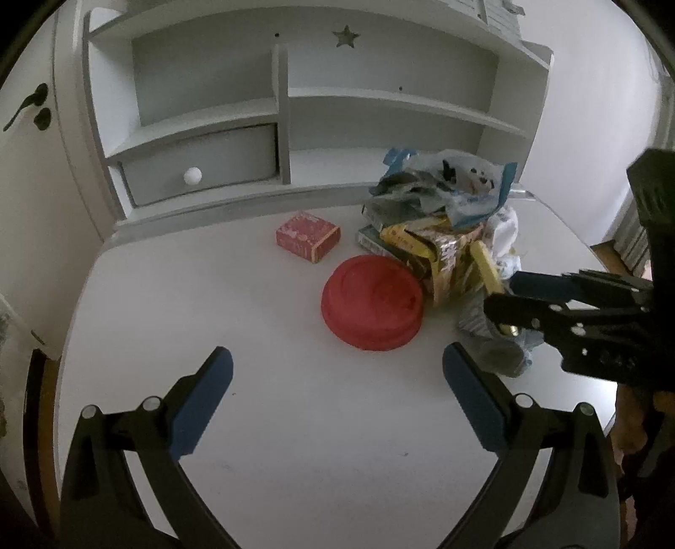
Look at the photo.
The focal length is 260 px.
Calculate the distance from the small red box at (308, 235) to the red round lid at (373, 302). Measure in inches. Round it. 4 inches
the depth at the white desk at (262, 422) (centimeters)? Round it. 14 centimeters
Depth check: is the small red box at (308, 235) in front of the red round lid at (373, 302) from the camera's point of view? nope
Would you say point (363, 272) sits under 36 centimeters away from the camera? yep
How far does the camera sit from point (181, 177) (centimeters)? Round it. 29 centimeters
